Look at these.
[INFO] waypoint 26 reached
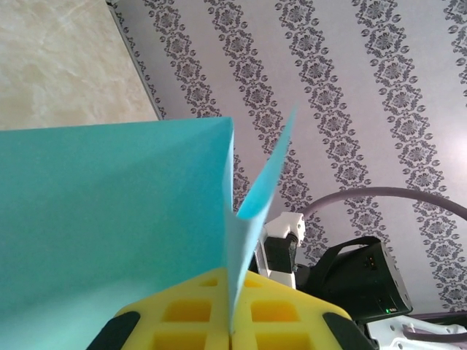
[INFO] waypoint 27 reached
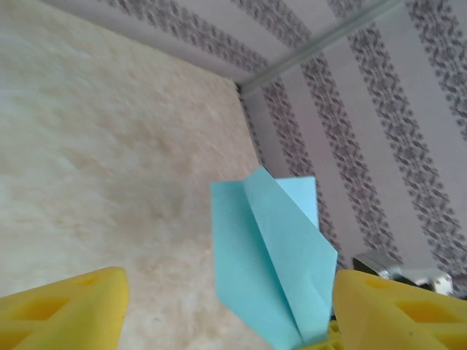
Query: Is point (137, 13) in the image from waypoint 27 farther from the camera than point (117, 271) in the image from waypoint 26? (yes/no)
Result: Yes
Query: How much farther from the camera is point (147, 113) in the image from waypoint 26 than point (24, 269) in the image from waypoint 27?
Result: 30.2 centimeters
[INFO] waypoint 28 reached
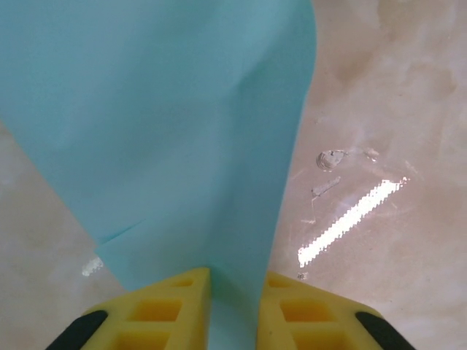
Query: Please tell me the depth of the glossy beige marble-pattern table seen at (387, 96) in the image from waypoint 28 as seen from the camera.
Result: 9.9 centimeters
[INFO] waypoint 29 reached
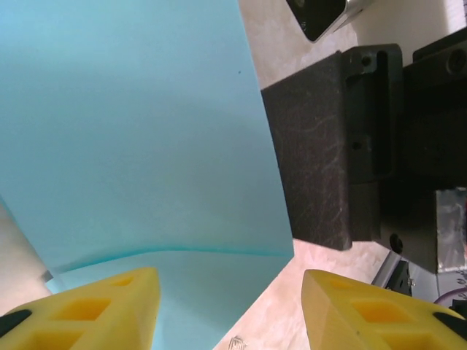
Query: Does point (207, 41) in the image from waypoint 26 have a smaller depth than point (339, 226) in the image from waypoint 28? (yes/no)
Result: No
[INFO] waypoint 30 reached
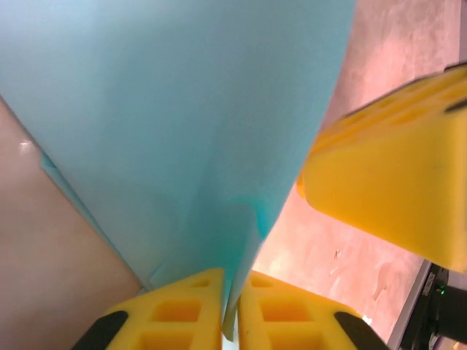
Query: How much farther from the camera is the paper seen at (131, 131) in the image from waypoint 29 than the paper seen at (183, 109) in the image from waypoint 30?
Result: 3.8 centimeters
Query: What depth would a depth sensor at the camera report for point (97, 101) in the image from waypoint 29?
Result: 12.6 centimeters
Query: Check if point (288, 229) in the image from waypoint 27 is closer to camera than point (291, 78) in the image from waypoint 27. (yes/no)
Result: Yes
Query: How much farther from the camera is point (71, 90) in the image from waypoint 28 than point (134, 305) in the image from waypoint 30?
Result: 2.7 centimeters
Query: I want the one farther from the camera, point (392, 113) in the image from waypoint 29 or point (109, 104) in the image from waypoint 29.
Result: Point (109, 104) in the image from waypoint 29
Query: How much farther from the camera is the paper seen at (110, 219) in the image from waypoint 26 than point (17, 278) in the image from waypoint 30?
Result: 5.7 centimeters
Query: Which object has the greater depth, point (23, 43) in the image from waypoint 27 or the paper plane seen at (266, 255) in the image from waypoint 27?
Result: Point (23, 43) in the image from waypoint 27
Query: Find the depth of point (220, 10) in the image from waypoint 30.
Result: 9.5 centimeters
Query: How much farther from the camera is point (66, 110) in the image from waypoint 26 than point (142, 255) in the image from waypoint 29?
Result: 27.8 centimeters
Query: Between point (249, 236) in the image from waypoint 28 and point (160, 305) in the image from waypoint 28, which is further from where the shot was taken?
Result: Point (249, 236) in the image from waypoint 28
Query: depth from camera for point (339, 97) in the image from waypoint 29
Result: 7.8 centimeters
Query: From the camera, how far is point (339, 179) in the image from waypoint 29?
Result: 7.8 centimeters
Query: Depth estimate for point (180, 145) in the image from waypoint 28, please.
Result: 9.6 centimeters
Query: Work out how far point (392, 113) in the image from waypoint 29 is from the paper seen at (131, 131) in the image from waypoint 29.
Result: 10.2 centimeters
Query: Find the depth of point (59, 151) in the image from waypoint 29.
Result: 11.8 centimeters
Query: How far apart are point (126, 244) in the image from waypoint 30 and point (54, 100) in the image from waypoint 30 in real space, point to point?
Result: 4.0 centimeters
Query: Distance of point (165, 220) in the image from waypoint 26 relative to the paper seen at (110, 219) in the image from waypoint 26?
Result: 2.3 centimeters
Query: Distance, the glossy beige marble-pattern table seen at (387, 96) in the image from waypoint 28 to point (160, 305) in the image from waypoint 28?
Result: 9.8 centimeters
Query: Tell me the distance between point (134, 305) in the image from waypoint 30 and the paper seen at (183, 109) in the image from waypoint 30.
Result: 5.7 centimeters
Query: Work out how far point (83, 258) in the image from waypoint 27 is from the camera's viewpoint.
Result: 34.7 centimeters
